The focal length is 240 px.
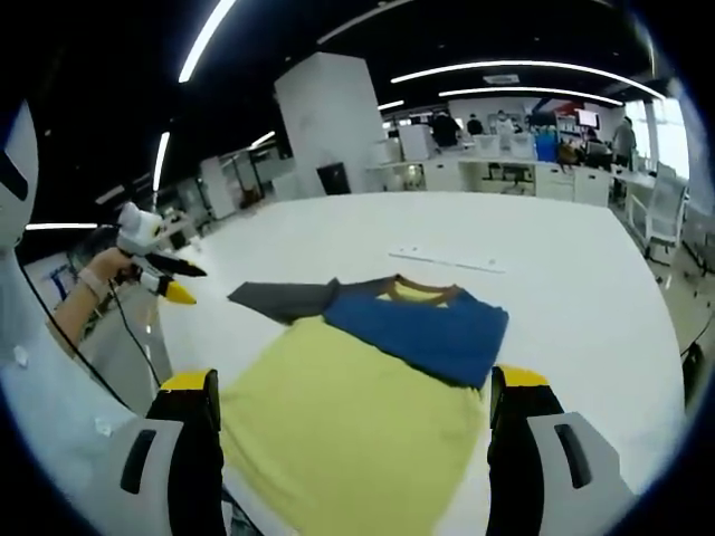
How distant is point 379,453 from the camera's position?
0.197 m

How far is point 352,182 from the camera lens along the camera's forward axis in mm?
2995

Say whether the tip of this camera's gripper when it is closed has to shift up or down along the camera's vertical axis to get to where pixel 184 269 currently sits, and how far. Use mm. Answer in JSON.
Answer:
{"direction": "up", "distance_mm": 52}

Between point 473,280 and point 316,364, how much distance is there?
1.067 feet

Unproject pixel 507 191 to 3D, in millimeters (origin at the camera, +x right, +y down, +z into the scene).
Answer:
(2459, -1218, 3049)

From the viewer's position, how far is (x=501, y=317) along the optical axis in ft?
1.008

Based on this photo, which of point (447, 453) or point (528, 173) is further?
point (528, 173)

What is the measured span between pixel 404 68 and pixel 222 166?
468.5cm

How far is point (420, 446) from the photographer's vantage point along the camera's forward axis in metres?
0.193

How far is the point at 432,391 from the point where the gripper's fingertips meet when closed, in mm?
179

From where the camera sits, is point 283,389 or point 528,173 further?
point 528,173

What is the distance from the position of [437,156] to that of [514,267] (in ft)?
7.645

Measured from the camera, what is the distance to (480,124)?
4764 millimetres

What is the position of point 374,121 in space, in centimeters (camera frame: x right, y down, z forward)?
(32.5, -223.2, 309.4)

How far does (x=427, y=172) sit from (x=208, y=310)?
2.346 metres

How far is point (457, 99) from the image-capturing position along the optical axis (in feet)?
15.532

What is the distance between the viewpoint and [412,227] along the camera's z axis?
721mm

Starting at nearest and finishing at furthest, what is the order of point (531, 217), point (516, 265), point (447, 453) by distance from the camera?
point (447, 453), point (516, 265), point (531, 217)

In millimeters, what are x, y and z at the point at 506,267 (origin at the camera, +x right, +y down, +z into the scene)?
(322, -1, 424)

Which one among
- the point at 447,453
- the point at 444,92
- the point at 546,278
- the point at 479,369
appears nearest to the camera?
the point at 447,453

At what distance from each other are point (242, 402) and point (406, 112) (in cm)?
639.0

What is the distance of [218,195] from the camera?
4750 mm

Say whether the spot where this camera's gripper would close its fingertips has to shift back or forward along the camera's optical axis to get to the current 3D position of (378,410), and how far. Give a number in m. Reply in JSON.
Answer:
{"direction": "forward", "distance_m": 0.120}

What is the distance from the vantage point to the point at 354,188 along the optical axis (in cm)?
303.2

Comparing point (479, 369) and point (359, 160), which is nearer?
point (479, 369)

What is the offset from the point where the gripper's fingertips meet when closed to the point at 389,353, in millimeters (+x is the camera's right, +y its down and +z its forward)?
(41, 69, 197)

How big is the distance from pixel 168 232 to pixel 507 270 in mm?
5730
